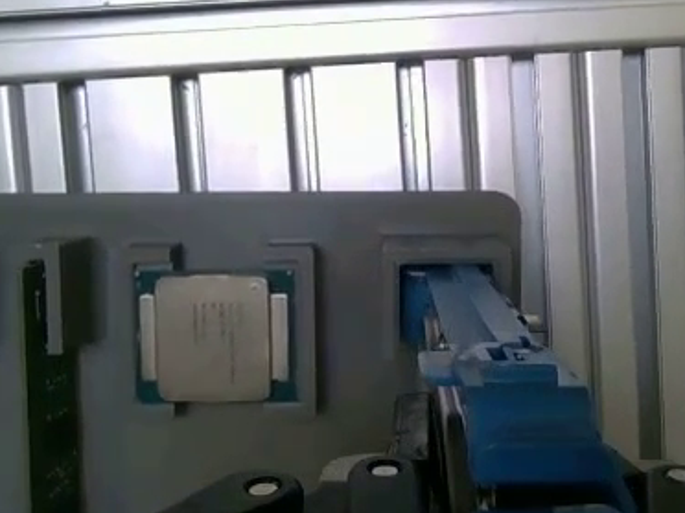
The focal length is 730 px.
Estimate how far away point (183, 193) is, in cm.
24.9
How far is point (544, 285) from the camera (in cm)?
26.2
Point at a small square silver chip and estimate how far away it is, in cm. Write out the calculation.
Position in the image: (210, 315)
Edge pixels: (212, 274), (212, 401)
Span in pixels = 401 − 274 = 127 px
True span ≈ 4.2 cm
Depth = focal length × true span ÷ span in pixels = 730 × 4.2 ÷ 127 = 24.1 cm
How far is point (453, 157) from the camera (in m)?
0.259
